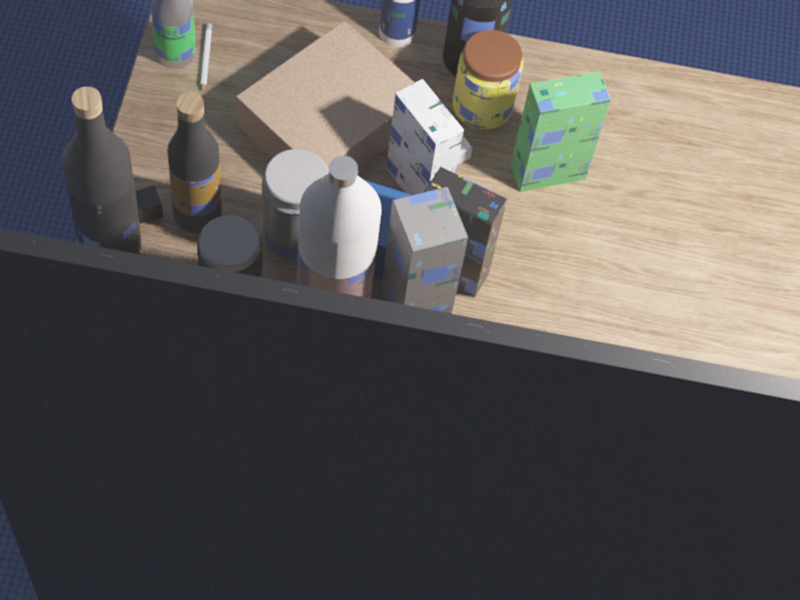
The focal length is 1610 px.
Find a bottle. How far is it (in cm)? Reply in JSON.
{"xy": [338, 231], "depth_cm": 171.2}
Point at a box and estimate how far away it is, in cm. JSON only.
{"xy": [421, 138], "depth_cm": 190.6}
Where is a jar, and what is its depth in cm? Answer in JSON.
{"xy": [286, 197], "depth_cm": 186.3}
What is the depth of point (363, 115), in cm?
201.0
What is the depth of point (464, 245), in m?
1.785
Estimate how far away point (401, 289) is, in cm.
185.7
